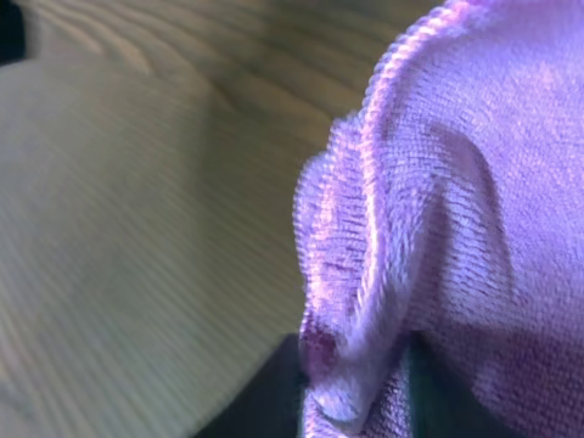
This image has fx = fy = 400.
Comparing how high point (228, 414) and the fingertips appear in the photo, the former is lower.
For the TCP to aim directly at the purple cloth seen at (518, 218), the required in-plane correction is 53mm to the right and 19mm up.
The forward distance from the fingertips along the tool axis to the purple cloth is 42mm.
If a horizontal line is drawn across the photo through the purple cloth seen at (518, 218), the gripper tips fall below it.
